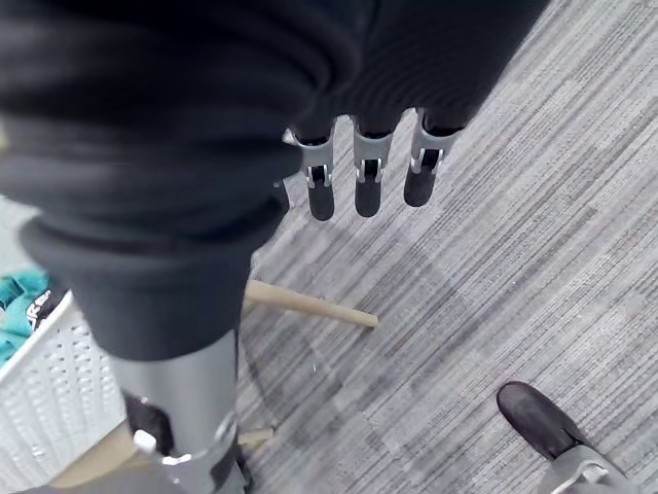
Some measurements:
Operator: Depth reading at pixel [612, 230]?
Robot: About 0.510 metres
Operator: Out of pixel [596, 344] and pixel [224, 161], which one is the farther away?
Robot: Pixel [596, 344]
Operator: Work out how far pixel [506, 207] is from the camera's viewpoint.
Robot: About 0.587 metres
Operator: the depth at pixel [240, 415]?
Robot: About 0.728 metres
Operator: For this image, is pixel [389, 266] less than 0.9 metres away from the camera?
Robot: Yes
